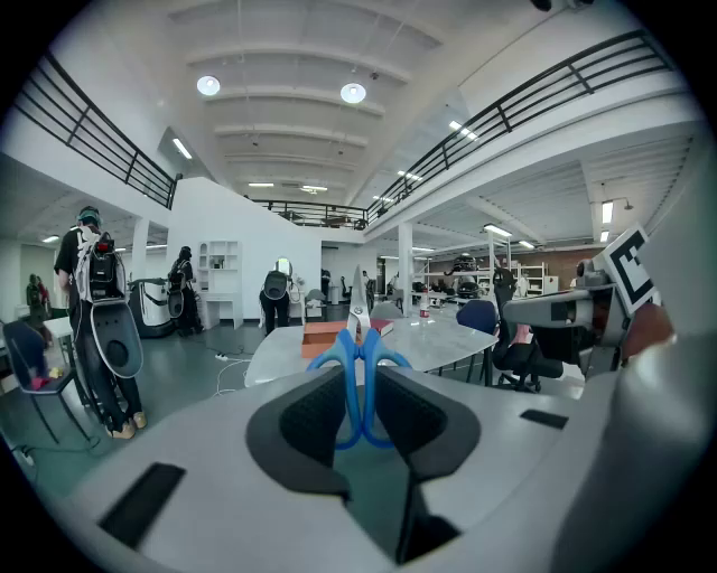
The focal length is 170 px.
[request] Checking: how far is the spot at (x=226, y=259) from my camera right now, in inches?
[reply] 127.7 in
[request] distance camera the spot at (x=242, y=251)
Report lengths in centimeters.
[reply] 342.2 cm
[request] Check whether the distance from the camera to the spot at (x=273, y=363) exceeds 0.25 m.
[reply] Yes
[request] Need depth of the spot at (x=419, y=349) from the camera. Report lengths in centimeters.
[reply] 68.2 cm
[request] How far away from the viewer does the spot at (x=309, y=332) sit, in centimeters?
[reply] 73.5 cm
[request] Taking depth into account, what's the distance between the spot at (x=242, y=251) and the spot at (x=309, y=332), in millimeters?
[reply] 3779 mm
